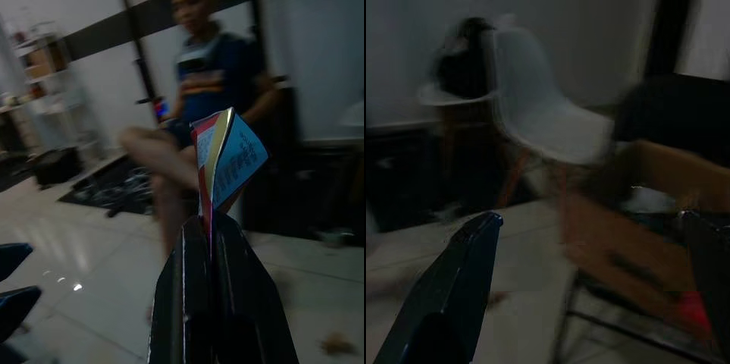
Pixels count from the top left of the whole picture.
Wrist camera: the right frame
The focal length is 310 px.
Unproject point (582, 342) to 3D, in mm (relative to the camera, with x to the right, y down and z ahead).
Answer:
(98, 449, 857)

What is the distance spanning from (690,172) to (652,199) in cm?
11.2

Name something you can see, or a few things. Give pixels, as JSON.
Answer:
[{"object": "box", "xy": [657, 220]}]

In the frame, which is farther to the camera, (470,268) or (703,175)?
(703,175)

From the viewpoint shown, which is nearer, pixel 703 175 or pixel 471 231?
pixel 471 231

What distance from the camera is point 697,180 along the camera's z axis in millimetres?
713

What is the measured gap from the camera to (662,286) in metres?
0.520

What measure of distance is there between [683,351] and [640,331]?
0.147 metres

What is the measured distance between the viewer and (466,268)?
78 mm

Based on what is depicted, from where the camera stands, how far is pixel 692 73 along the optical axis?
2.653 ft

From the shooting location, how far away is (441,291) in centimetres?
7.1

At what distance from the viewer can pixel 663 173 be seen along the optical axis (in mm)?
761

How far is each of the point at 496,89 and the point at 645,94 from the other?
20.85 inches

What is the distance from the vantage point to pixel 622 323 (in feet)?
2.915

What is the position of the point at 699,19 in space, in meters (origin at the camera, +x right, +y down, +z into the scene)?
(0.394, -0.421, 0.768)

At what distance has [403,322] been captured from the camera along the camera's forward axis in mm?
67

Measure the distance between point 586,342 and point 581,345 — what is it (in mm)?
14

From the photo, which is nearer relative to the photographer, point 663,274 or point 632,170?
point 663,274
